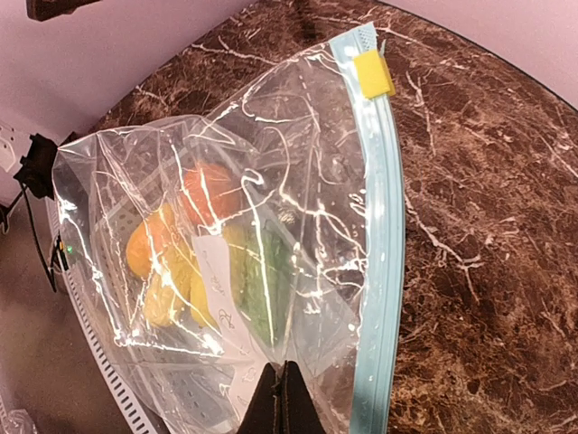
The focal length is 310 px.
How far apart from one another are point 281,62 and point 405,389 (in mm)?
536

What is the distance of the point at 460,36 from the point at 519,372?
0.562 meters

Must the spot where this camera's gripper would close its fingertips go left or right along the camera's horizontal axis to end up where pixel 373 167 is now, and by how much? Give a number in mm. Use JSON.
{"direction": "right", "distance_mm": 29}

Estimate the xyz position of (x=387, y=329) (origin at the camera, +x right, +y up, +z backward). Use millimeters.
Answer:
(31, -32, -82)

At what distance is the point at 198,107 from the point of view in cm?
51.9

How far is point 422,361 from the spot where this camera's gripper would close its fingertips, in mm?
261

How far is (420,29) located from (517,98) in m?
0.229

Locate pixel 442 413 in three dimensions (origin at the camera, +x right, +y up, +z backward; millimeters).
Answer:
(171, -207, -252)

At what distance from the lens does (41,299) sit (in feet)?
1.456

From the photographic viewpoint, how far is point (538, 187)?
314mm

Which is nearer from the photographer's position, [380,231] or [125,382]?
[380,231]

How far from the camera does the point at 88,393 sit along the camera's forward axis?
35.1cm

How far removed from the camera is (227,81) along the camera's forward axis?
1.738 ft

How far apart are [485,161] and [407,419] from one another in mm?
333

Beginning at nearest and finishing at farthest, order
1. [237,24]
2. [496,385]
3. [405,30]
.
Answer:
[496,385], [405,30], [237,24]

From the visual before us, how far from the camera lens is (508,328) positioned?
0.873 ft

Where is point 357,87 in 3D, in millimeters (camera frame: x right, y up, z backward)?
(26, 44, -96)

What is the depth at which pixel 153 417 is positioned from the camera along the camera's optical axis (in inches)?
12.50

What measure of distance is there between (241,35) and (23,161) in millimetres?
497

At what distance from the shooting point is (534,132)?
0.343m

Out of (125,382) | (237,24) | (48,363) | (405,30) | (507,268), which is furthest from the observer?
(237,24)

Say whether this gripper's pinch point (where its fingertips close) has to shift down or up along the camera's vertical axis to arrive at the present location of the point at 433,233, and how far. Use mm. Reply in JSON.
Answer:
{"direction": "up", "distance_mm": 33}

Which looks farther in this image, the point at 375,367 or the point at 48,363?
the point at 48,363

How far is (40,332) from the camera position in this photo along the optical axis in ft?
1.368

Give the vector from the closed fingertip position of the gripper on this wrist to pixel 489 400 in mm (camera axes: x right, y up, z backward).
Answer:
(225, -145, -148)

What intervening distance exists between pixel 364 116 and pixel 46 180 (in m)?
0.519

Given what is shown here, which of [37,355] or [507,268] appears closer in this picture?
[507,268]
